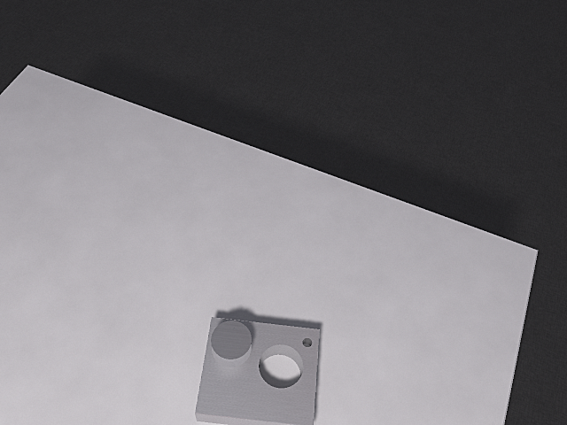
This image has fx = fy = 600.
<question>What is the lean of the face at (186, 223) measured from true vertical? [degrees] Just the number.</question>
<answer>90</answer>
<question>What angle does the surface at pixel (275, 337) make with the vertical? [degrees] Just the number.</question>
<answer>90</answer>
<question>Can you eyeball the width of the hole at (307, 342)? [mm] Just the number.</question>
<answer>10</answer>
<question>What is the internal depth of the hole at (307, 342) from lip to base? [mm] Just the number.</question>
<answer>15</answer>
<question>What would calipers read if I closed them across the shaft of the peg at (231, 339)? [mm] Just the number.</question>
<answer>39</answer>
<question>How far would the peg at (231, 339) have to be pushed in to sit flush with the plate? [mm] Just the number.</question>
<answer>23</answer>
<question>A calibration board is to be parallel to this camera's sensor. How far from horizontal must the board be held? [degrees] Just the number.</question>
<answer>33</answer>
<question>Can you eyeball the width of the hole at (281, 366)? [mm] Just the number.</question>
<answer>43</answer>
